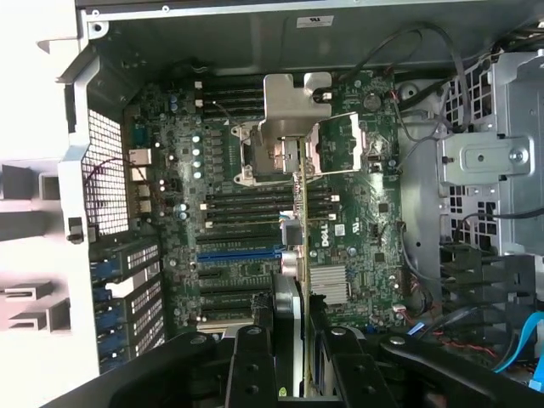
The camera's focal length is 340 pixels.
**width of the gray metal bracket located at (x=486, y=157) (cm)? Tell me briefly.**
4.9 cm, roughly.

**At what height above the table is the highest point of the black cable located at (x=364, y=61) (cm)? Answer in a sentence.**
It reaches 11.2 cm.

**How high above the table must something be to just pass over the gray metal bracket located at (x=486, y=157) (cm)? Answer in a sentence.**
It reaches 9.6 cm.

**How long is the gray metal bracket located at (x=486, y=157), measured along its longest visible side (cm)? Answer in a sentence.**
It measures roughly 9.0 cm.

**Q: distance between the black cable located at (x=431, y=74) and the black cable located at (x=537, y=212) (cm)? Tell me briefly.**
Best guess: 19.8 cm.

